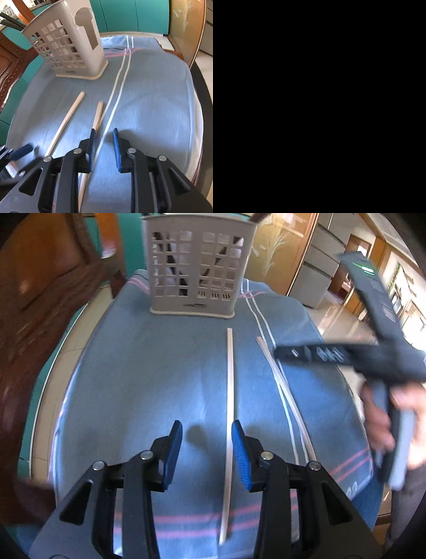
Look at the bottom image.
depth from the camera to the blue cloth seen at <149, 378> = 0.161 m.
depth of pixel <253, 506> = 0.103 m.
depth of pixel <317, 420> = 0.155 m.
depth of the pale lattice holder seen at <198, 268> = 0.171 m.
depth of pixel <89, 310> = 0.884 m.
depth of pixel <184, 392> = 0.158 m.
